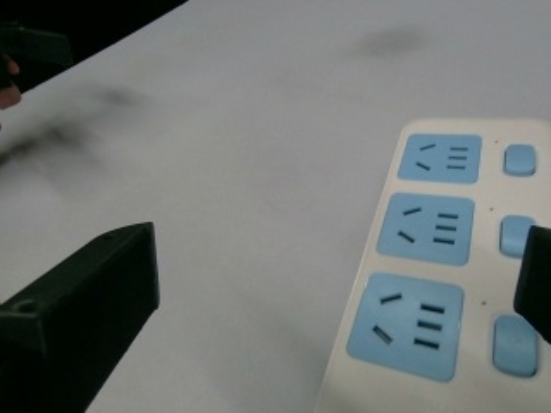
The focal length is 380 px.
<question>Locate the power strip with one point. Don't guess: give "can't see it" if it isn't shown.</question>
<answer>(450,258)</answer>
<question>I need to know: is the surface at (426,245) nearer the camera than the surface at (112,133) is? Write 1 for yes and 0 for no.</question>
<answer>1</answer>
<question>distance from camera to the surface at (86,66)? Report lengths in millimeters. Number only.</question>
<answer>529</answer>
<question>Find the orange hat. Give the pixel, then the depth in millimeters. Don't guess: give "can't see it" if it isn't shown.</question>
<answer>can't see it</answer>
